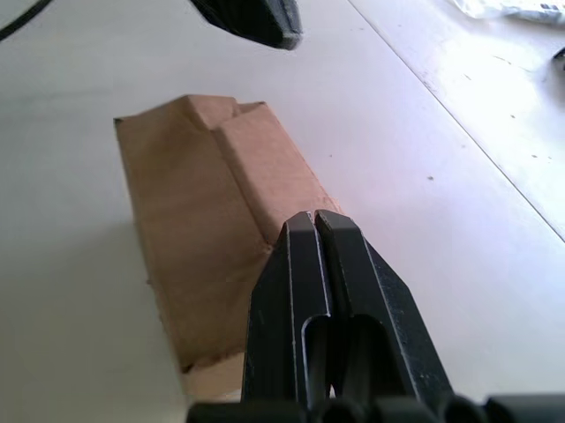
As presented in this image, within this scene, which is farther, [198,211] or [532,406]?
[198,211]

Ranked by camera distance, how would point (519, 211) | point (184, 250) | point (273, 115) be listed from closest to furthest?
1. point (184, 250)
2. point (273, 115)
3. point (519, 211)

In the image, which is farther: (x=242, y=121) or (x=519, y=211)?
(x=519, y=211)

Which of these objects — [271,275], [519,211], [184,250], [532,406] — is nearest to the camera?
[532,406]

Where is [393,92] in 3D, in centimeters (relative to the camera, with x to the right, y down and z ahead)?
(9.6, -10.3, 30.4)

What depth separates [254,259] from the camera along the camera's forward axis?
0.341 feet

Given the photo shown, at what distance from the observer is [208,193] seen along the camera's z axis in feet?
0.385

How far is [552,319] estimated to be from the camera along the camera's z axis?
0.188 m

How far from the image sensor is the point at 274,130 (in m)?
0.142

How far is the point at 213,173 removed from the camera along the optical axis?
12.2cm

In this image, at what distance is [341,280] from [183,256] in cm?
5.7

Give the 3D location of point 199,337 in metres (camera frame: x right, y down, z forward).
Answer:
(-0.022, 0.034, 0.091)

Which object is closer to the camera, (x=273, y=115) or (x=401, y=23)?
(x=273, y=115)

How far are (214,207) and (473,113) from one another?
280 mm

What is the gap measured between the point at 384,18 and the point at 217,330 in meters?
0.403

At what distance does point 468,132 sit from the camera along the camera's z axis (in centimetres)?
28.4

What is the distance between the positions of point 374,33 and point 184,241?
345 mm

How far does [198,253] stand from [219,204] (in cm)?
1.8

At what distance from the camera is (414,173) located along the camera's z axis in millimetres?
245

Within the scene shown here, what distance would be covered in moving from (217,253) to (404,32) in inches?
14.52

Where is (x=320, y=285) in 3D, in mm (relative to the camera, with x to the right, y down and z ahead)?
(7, 14, 65)

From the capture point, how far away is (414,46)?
0.357 meters

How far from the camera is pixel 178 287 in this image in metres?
0.100
